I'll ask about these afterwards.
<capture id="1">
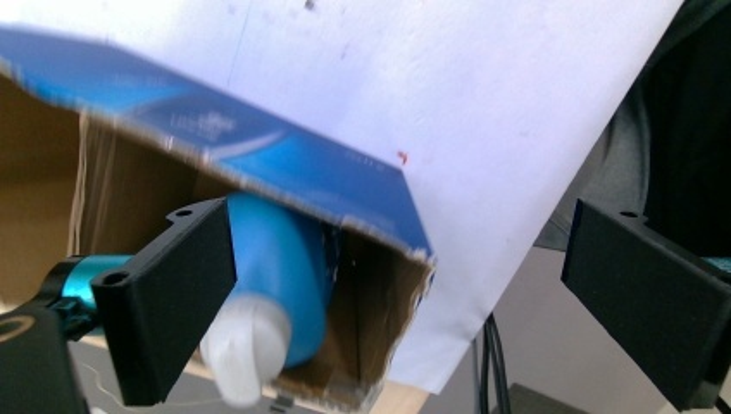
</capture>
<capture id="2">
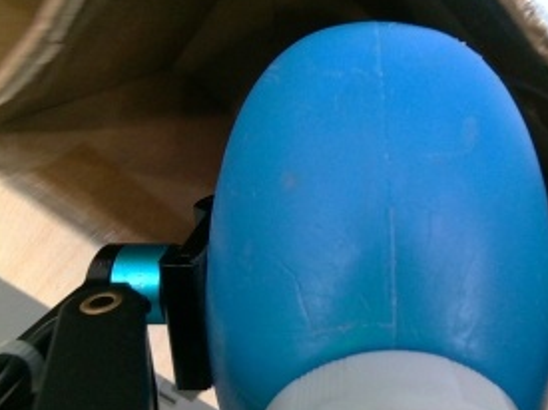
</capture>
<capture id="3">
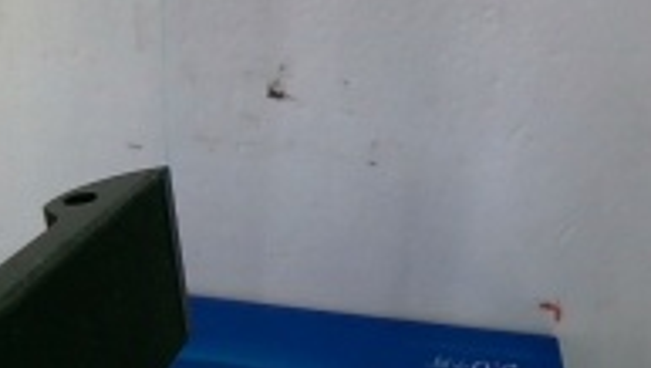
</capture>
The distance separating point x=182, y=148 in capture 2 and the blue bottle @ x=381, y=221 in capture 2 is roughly 12 centimeters.
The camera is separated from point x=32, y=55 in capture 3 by 28 centimeters.
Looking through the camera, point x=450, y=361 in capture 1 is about 39 centimeters away.
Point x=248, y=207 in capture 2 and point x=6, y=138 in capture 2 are 6 centimeters apart.
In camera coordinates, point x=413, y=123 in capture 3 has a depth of 27 centimeters.
